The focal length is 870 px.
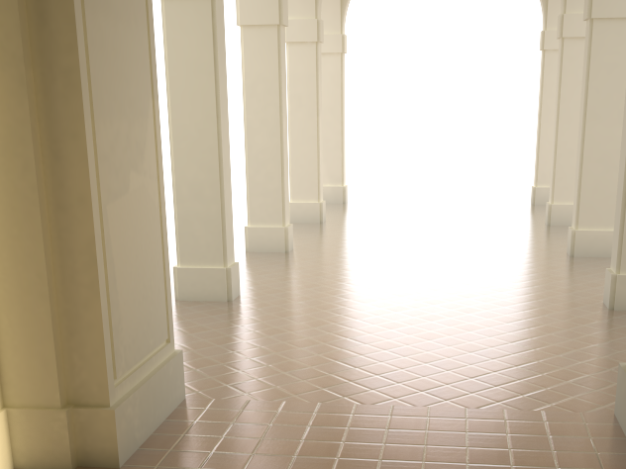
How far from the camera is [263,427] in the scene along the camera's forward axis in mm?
6474

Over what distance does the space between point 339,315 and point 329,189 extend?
40.1 feet

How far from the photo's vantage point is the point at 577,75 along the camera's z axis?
679 inches

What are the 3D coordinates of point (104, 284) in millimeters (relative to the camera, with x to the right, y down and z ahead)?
(-1359, 331, 5722)

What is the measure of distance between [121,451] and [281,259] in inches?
327

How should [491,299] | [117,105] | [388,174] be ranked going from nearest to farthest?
[117,105]
[491,299]
[388,174]

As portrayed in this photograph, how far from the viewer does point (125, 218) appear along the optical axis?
611cm

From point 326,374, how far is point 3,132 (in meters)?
3.60

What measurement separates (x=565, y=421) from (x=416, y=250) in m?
8.30

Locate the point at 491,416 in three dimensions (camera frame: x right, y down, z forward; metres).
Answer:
(1.40, 1.42, 6.65)

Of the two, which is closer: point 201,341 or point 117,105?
point 117,105

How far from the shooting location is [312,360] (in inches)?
325

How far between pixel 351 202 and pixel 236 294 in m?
11.6

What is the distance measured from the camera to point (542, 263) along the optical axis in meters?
13.4

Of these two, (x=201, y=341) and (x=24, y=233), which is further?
(x=201, y=341)

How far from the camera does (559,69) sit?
1735cm

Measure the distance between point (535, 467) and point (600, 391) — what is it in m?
1.85

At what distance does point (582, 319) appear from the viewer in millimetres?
9772

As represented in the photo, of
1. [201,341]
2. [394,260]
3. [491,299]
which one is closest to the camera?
[201,341]

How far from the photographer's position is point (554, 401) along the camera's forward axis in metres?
6.97

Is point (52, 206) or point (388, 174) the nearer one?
point (52, 206)

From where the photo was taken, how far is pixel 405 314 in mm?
10141

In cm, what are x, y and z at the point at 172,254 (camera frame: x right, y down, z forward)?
(-232, 35, 1461)
